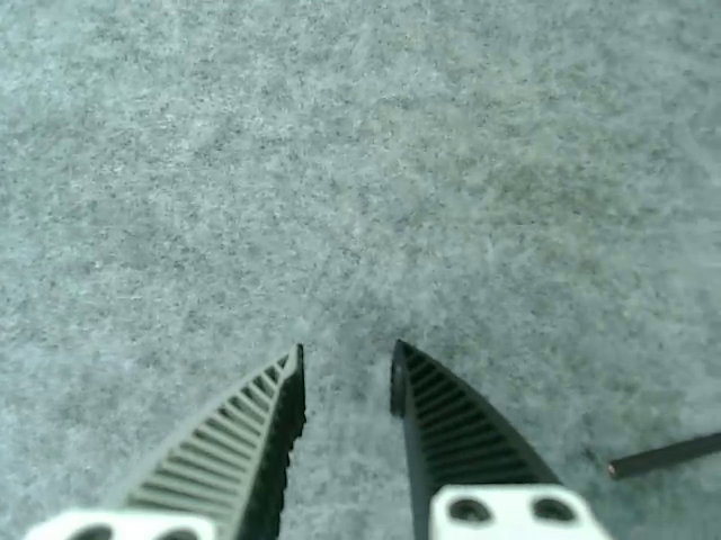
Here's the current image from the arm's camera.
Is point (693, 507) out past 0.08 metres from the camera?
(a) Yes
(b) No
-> a
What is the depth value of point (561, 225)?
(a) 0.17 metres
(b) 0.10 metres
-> a
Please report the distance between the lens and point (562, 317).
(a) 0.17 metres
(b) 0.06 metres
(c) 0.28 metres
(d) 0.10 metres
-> a
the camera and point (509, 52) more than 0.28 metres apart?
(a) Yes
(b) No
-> b
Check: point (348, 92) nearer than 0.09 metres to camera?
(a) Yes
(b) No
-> b
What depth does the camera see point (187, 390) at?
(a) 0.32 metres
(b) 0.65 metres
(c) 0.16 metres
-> c
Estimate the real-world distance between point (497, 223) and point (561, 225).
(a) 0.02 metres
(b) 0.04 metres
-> a
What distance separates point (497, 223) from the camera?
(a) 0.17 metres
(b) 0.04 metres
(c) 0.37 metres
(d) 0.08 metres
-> a
